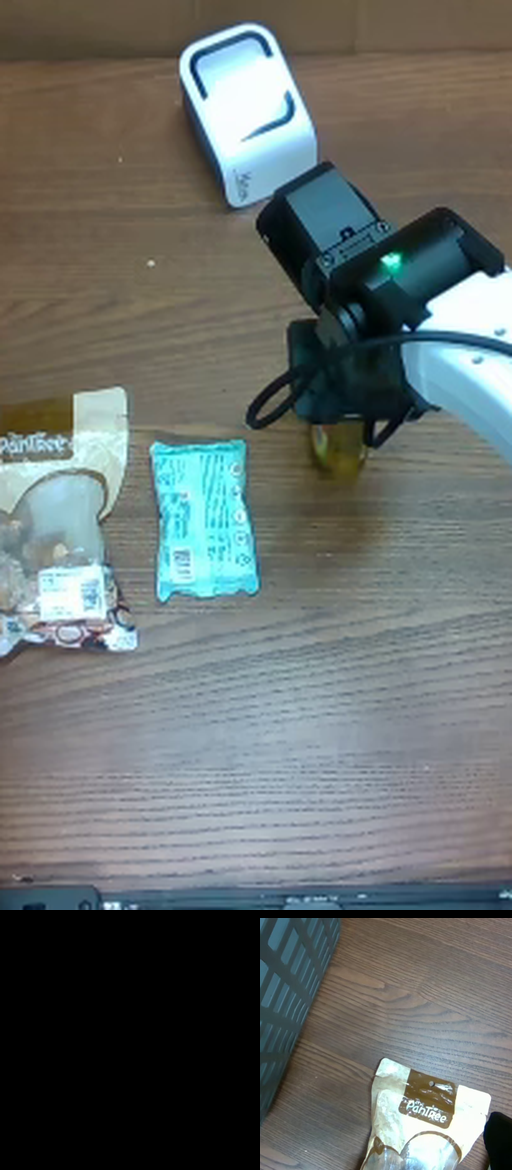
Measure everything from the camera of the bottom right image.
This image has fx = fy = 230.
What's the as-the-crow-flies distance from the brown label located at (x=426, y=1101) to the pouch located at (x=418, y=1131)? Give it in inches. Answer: Looks like 1.6 in.
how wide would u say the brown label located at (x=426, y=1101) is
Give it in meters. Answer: 0.068 m
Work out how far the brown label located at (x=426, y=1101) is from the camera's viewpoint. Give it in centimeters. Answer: 30.2 cm from the camera.
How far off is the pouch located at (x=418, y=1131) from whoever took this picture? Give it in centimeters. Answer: It's about 30.1 cm away.
